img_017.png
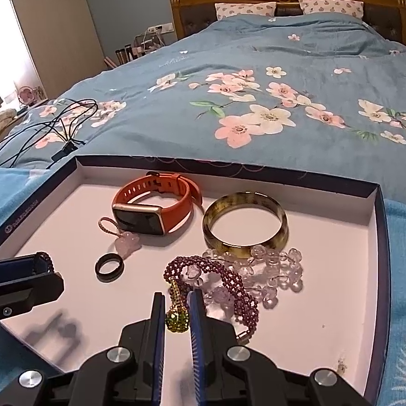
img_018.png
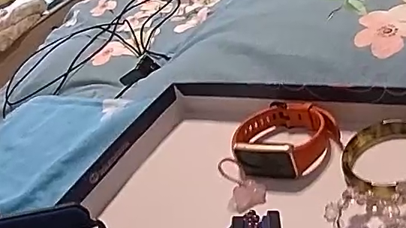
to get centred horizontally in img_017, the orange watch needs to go right.
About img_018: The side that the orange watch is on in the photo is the right.
